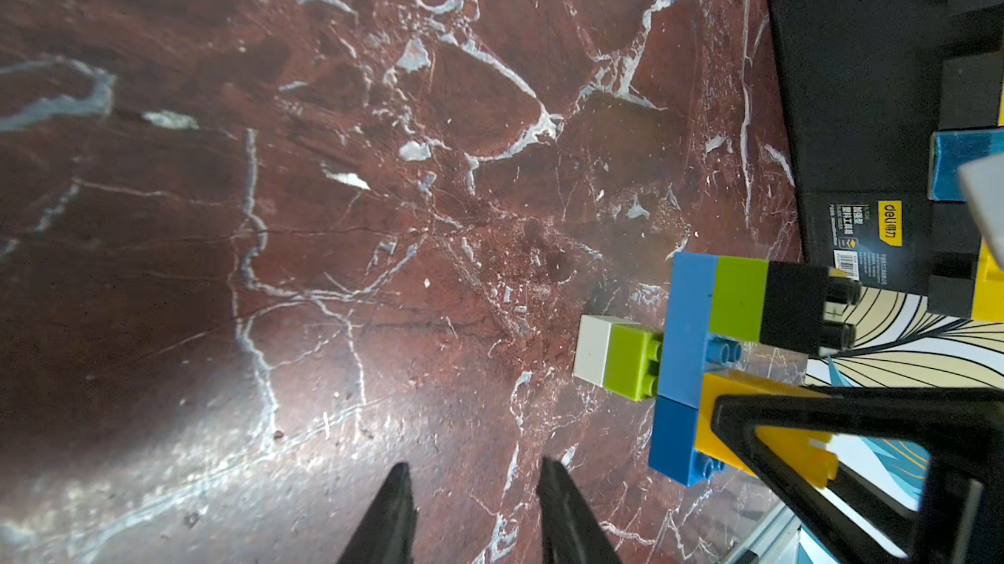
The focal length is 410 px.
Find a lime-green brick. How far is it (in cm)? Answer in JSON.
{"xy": [742, 275], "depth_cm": 17.3}
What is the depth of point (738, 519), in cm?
42.5
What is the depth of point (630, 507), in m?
0.279
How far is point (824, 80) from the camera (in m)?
0.355
